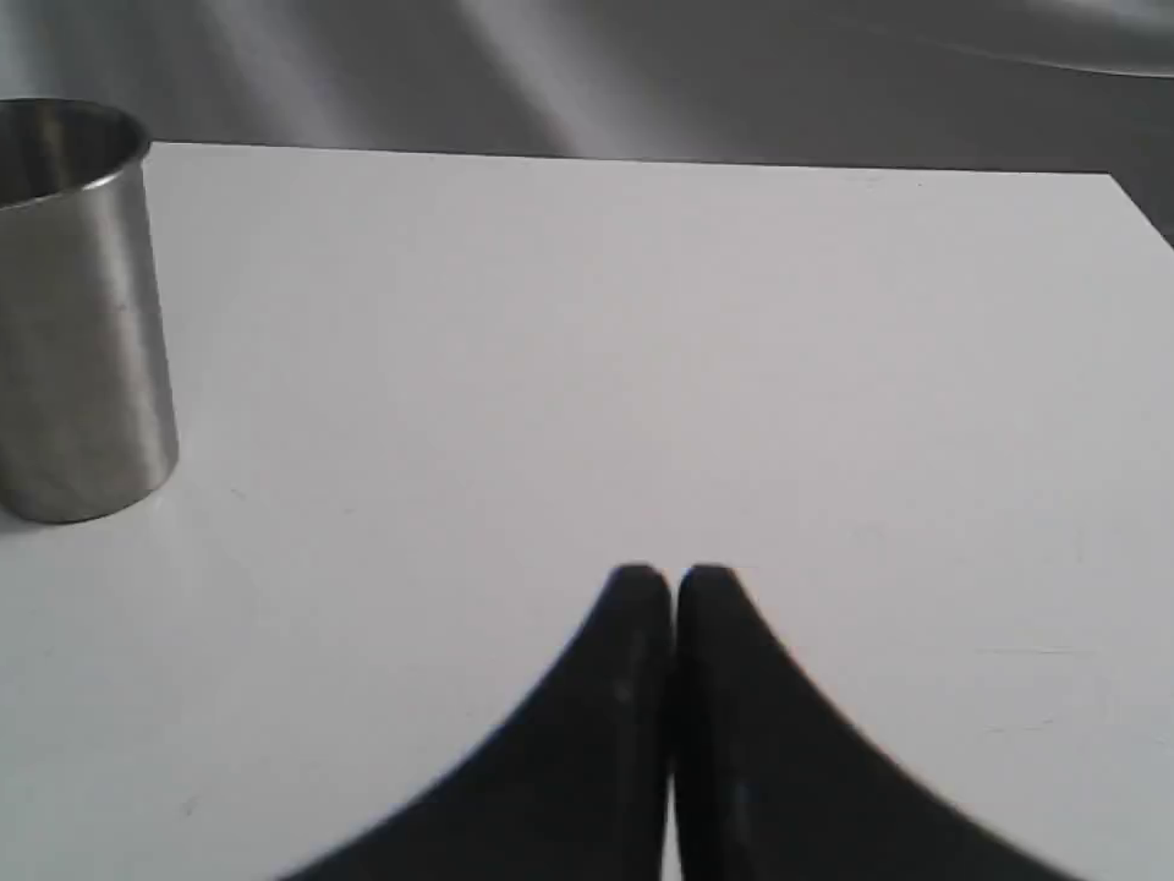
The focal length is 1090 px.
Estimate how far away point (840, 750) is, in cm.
7.9
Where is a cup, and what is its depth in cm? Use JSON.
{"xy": [32, 306], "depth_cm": 31.3}
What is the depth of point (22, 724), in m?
0.30
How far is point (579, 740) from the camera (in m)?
0.08
